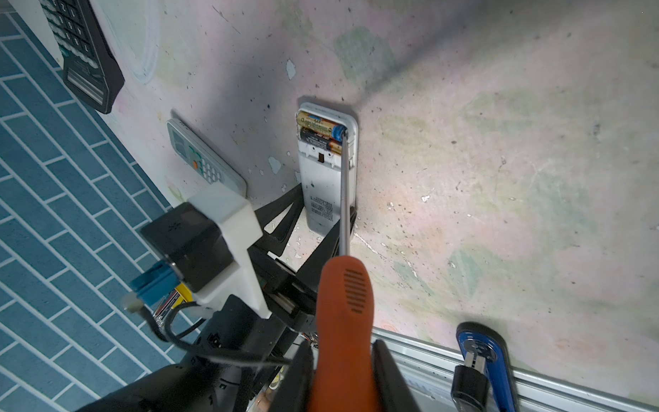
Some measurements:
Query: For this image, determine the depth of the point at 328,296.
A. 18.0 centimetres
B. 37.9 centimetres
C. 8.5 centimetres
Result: C. 8.5 centimetres
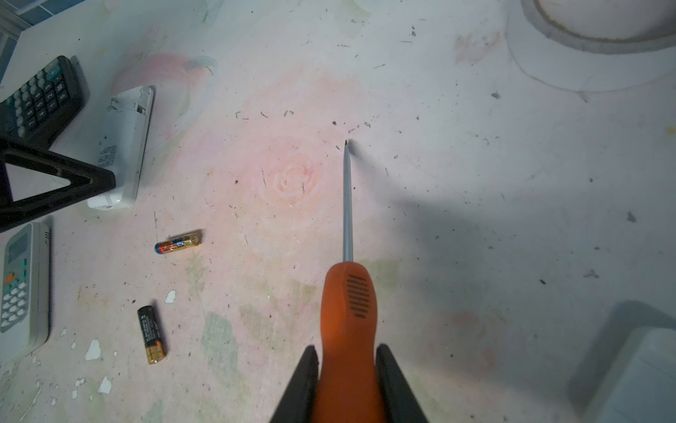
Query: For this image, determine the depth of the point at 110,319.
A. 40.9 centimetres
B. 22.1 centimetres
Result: B. 22.1 centimetres
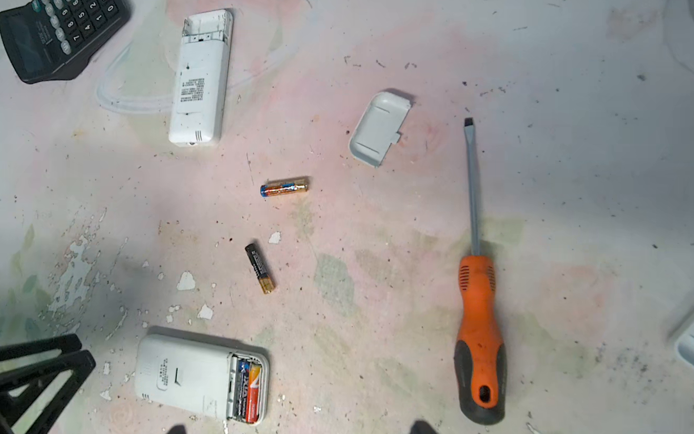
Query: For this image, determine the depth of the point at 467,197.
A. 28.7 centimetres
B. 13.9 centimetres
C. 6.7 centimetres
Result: A. 28.7 centimetres
